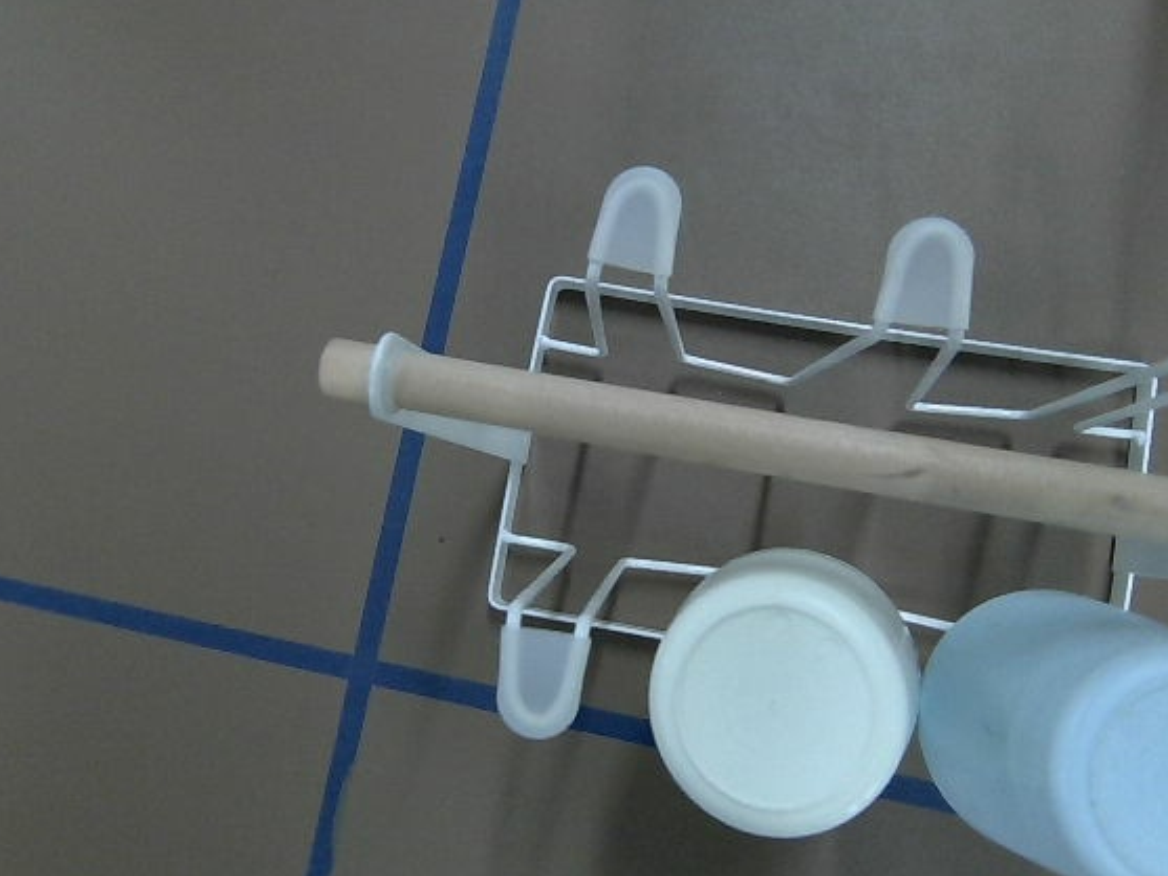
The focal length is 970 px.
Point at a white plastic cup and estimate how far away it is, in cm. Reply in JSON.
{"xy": [1095, 736], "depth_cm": 20.5}
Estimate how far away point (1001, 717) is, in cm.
23.0
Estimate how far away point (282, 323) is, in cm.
40.6
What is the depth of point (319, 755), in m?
0.385
